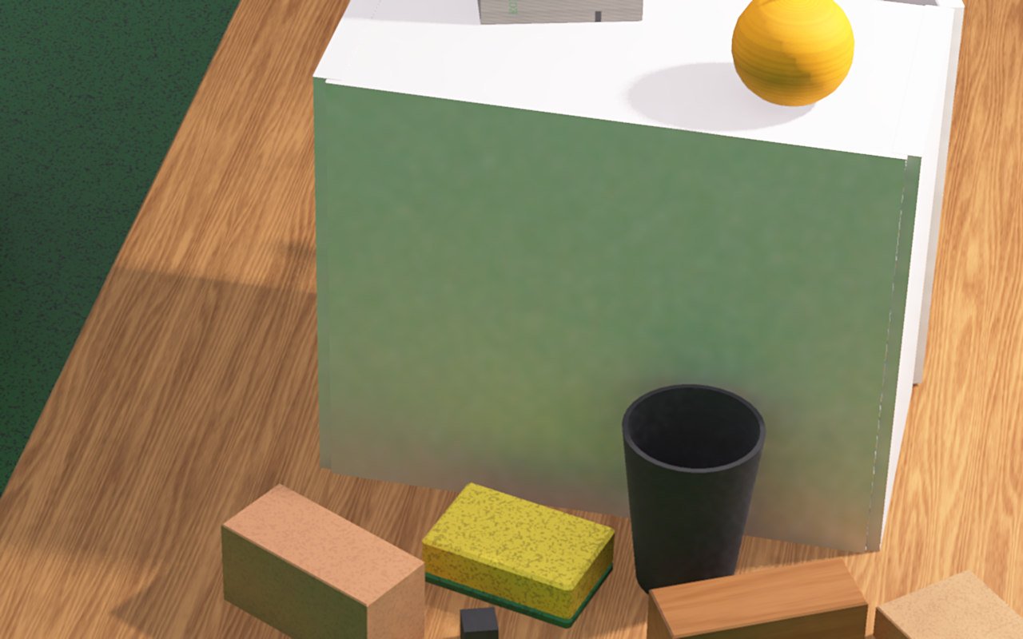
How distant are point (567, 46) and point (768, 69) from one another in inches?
5.07

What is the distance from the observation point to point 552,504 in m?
1.915

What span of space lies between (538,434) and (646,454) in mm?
114

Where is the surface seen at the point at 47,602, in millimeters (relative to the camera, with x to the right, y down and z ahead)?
(-251, 153, 1841)

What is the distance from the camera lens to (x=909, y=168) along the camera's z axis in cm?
174.1

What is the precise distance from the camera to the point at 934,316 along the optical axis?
2.071m

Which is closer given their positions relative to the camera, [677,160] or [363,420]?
[677,160]

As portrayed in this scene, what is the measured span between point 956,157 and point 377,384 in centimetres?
50.7

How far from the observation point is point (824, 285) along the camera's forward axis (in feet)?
5.872

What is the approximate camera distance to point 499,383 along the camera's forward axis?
1873mm

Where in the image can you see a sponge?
(519, 555)

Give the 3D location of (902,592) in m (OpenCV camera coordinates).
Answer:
(0.214, 0.149, 1.861)

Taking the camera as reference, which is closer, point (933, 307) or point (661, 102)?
point (661, 102)

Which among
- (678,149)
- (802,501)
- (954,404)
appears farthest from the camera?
(954,404)

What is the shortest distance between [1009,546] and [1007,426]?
4.33 inches

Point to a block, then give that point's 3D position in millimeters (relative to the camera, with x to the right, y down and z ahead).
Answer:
(479, 624), at (-17, 162, 1805)

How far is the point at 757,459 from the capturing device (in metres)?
1.800

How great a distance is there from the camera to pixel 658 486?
1793 millimetres

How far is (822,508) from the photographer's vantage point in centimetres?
187.6
